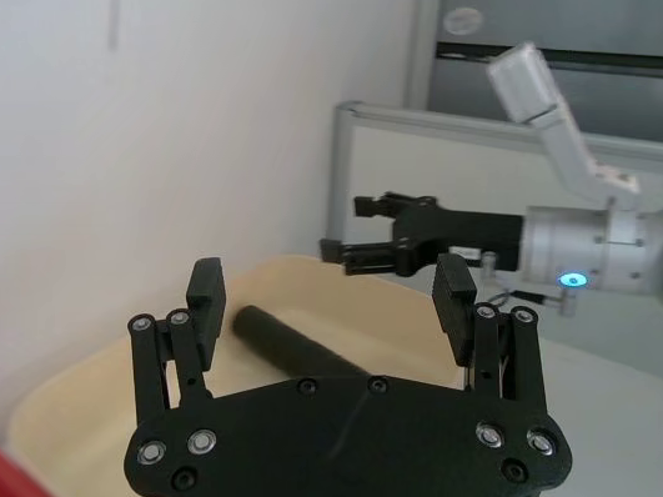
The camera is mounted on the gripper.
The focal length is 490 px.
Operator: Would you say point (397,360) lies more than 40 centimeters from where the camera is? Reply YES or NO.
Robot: YES.
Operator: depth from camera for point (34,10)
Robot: Around 34.6 centimeters.
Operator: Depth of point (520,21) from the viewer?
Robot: Around 93.4 centimeters.
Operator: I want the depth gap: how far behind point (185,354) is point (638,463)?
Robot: Around 38.8 centimeters.
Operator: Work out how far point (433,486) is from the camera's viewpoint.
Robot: Around 10.1 centimeters.
